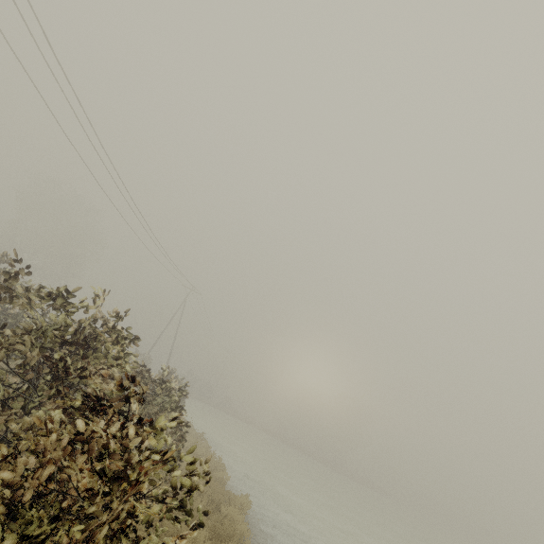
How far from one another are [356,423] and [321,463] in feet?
48.6

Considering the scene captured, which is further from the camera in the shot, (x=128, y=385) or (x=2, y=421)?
(x=2, y=421)

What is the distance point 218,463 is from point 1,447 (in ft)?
39.5

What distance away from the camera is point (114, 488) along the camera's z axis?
2099 mm

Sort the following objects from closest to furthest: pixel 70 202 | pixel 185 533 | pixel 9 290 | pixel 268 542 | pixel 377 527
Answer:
1. pixel 185 533
2. pixel 9 290
3. pixel 268 542
4. pixel 377 527
5. pixel 70 202

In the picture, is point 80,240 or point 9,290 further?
point 80,240

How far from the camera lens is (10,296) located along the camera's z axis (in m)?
5.07

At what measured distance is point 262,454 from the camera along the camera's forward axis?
29.4 m

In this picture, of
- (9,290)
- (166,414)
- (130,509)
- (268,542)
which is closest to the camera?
(130,509)

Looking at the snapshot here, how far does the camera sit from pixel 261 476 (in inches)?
733

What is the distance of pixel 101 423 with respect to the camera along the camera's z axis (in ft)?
7.76

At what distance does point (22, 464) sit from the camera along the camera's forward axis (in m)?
2.40

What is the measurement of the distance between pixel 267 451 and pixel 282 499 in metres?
19.4

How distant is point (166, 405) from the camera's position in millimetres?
8084

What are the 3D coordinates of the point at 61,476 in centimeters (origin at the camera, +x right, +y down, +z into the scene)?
(-199, 194, 272)

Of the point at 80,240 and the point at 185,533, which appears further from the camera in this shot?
the point at 80,240

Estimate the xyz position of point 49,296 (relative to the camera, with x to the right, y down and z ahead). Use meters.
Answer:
(-3.66, 0.42, 4.85)
